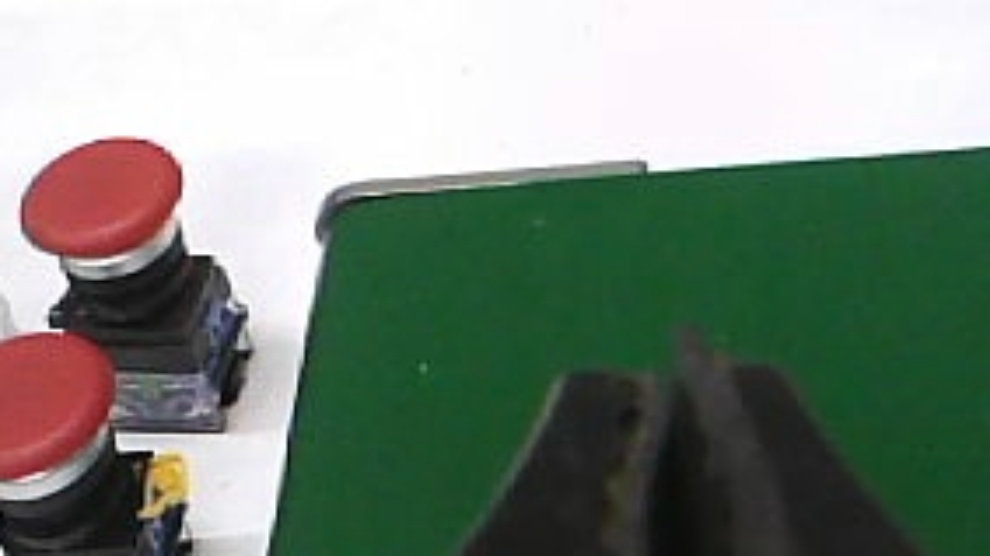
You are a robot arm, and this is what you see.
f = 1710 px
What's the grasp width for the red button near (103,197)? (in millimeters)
37 millimetres
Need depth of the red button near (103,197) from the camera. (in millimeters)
407 millimetres
